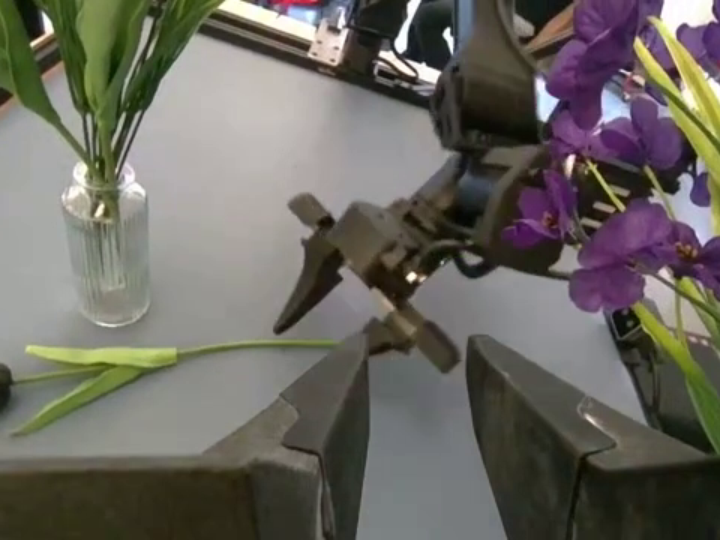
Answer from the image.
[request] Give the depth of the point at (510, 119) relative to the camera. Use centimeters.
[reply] roughly 34.9 centimeters
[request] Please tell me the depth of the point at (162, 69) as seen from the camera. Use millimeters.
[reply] roughly 278 millimeters
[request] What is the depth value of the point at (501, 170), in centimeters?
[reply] roughly 32.2 centimeters
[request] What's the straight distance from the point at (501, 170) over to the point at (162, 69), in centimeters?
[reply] roughly 21.6 centimeters
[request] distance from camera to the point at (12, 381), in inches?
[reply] roughly 12.9 inches
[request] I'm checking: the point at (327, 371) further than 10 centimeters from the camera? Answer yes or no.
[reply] no
